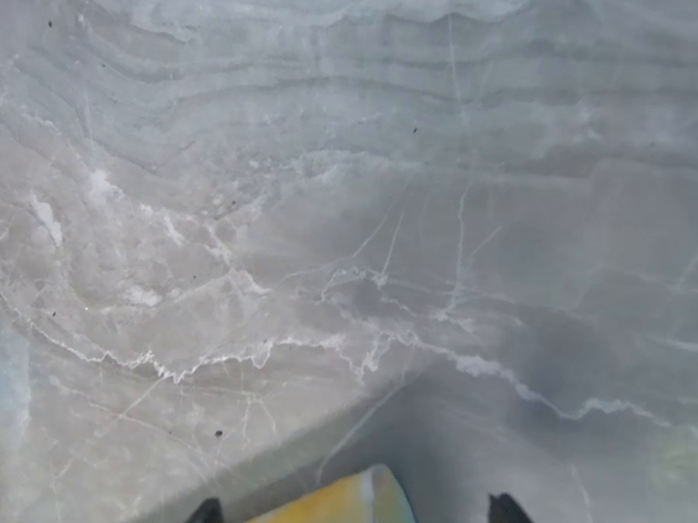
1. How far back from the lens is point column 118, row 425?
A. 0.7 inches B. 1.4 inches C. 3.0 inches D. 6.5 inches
D
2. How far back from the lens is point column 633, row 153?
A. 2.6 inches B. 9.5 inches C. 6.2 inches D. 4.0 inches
D
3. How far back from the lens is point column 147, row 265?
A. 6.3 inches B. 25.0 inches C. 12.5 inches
A
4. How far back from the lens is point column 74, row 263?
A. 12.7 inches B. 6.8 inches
B
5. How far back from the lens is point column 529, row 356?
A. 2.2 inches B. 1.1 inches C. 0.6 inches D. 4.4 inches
D
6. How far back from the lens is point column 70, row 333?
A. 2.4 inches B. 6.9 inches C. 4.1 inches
B
